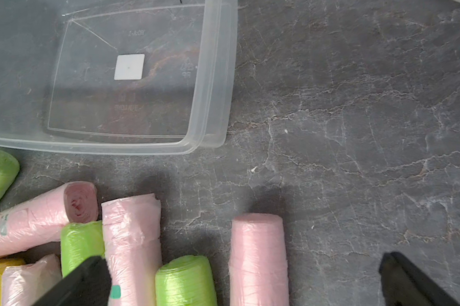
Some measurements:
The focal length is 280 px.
Straight-line range from the fingertips to the pink roll at pixel [26, 226]: 31.0 centimeters.
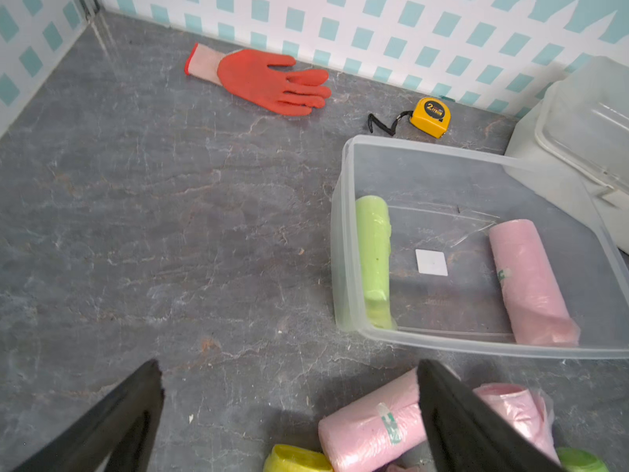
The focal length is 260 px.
Straight-line range from the fingertips to the green roll at pixel [373, 218]: 23.3 centimeters.
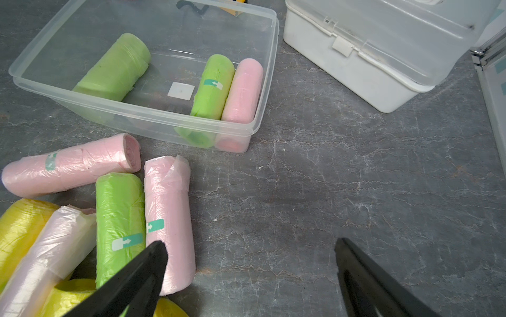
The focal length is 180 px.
Straight-line range from the fingertips to the green roll at pixel [120, 190]: 18.9 centimeters.
